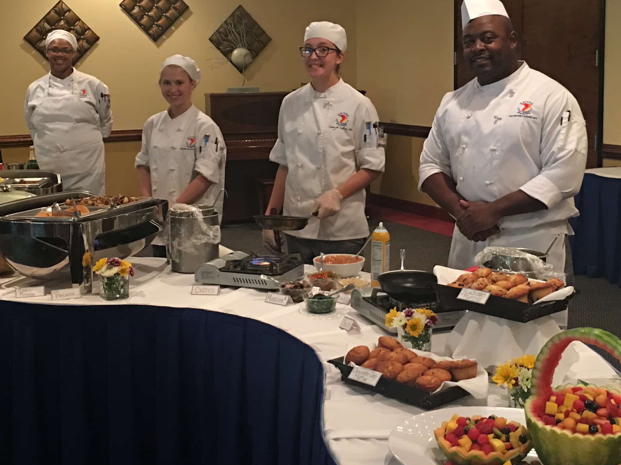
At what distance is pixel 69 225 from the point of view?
2926 mm

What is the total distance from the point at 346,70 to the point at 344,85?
5446 millimetres

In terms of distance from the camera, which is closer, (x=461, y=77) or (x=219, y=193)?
(x=219, y=193)

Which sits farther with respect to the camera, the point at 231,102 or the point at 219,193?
the point at 231,102

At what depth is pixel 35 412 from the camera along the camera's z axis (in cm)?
287

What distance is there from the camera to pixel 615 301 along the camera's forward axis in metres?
5.52

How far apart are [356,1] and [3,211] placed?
662 centimetres

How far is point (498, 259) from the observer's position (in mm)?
2373

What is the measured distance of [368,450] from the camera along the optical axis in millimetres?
1700

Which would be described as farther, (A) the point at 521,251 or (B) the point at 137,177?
(B) the point at 137,177

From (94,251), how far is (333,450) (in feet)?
5.08

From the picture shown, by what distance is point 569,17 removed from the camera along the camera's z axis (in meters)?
6.62

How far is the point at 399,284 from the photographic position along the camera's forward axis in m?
2.45

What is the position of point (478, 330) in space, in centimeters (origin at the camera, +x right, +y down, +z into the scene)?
(38, 22, 212)

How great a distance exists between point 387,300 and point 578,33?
4753 mm

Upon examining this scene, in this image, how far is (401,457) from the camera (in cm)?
153

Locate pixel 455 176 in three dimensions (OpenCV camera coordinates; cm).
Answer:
(49, -19, 315)

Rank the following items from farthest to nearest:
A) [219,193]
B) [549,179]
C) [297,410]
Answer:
1. [219,193]
2. [549,179]
3. [297,410]

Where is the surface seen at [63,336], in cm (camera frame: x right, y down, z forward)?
(-72, 30, 283)

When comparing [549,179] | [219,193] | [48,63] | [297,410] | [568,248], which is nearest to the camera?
[297,410]

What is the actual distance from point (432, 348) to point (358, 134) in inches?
66.5

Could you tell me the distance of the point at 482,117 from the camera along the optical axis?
3008 mm

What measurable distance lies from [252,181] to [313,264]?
208 inches
